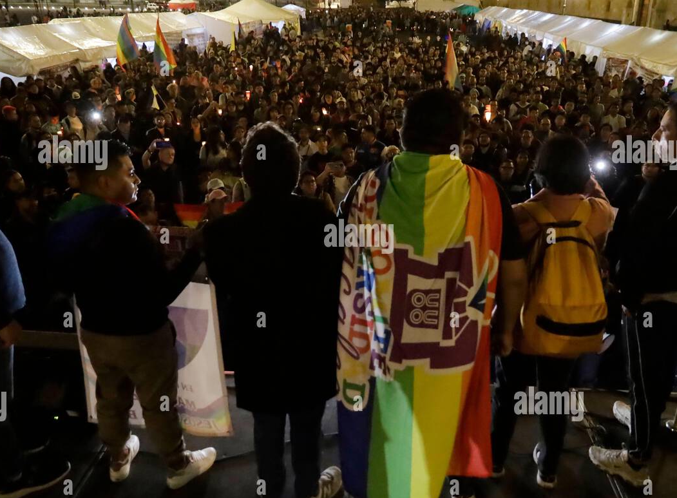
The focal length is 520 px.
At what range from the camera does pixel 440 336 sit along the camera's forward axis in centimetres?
201

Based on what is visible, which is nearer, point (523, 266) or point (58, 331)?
point (523, 266)

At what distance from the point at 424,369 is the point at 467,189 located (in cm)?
72

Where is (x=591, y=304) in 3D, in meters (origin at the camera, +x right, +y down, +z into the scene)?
(1.07, 0.24, 2.17)

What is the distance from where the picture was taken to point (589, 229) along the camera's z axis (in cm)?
215

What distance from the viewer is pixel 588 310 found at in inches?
85.2

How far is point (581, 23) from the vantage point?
2048 centimetres

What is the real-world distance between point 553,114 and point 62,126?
8.55 metres

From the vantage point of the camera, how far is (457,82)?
397 inches

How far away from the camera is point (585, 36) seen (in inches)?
722

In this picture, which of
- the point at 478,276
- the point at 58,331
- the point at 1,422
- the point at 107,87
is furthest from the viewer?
the point at 107,87

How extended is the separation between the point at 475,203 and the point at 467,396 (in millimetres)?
811

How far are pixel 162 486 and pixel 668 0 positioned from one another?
1602 inches

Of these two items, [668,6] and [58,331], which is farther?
[668,6]

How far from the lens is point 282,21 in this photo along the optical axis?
1006 inches

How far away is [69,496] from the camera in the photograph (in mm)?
2624

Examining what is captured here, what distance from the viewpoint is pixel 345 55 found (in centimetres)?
1858

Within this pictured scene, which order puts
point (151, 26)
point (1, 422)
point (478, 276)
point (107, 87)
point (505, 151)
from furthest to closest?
1. point (151, 26)
2. point (107, 87)
3. point (505, 151)
4. point (1, 422)
5. point (478, 276)

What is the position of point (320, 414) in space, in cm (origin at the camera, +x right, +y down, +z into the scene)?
(-8, 74, 232)

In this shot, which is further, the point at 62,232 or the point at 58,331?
the point at 58,331

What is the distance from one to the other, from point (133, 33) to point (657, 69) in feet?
49.4

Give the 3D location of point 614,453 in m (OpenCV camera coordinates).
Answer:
(1.45, 1.08, 2.65)

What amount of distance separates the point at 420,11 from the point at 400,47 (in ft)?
67.4
